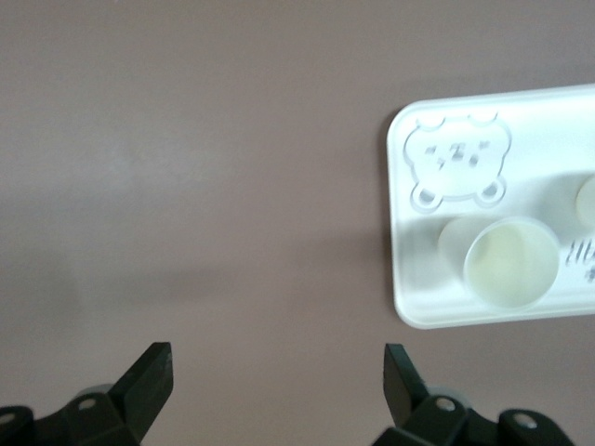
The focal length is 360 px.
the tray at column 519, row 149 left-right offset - Right by 22.0 cm.
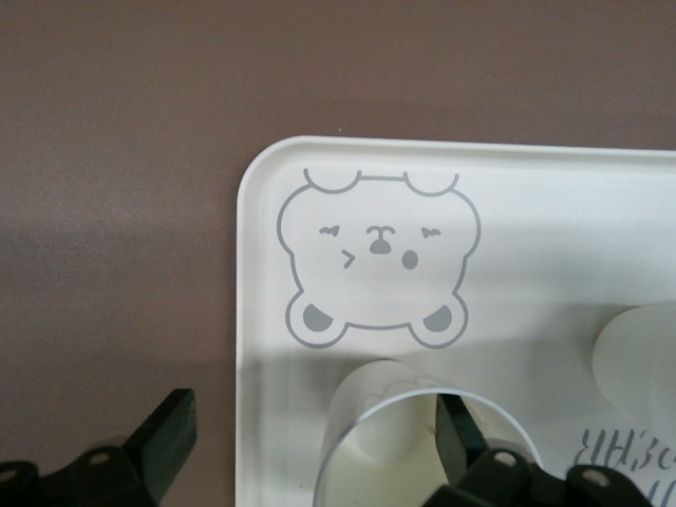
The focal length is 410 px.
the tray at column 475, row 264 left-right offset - Right by 8.0 cm.
